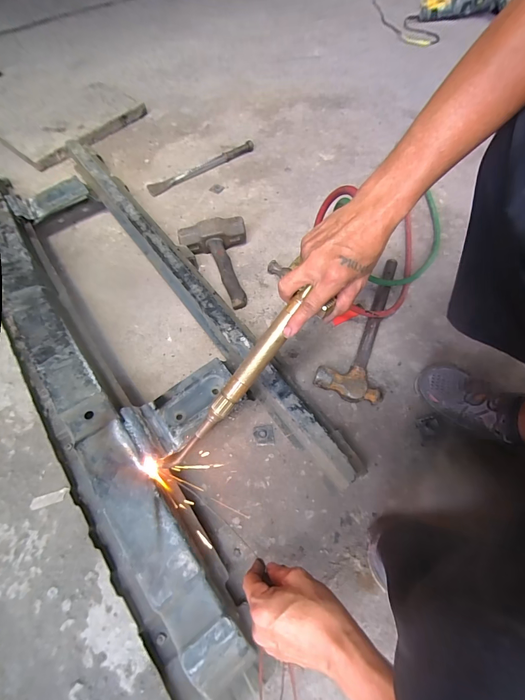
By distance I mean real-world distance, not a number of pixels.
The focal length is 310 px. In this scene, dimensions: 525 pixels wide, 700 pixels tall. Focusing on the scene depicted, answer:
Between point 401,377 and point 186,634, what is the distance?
0.510 meters

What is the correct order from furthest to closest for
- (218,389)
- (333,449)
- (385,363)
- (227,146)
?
1. (227,146)
2. (385,363)
3. (218,389)
4. (333,449)

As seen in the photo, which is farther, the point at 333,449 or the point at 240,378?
the point at 333,449

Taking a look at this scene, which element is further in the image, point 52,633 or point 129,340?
point 129,340

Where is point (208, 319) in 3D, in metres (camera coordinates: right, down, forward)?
(-0.103, -0.056, 0.596)

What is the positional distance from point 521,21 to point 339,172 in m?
0.741

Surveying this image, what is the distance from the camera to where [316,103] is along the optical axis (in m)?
1.125

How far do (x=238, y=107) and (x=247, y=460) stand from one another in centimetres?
121.0

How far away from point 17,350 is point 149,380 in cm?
23.2

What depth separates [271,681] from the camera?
0.382 m

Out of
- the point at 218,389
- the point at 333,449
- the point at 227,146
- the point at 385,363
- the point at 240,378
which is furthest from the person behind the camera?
the point at 227,146

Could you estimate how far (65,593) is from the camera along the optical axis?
0.440 metres

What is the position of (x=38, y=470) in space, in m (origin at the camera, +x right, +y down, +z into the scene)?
(-0.386, 0.208, 0.528)

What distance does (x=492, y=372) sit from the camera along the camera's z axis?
0.587 m

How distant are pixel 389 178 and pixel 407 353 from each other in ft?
1.276

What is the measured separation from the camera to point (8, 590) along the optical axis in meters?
0.443

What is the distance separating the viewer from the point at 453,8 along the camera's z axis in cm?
143.7

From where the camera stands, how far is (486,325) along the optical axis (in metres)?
0.437

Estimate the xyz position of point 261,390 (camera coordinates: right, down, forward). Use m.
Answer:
(-0.001, 0.070, 0.529)

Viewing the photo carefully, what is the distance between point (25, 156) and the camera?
0.967 metres

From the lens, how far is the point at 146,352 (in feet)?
2.099

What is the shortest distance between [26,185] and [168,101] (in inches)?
23.54
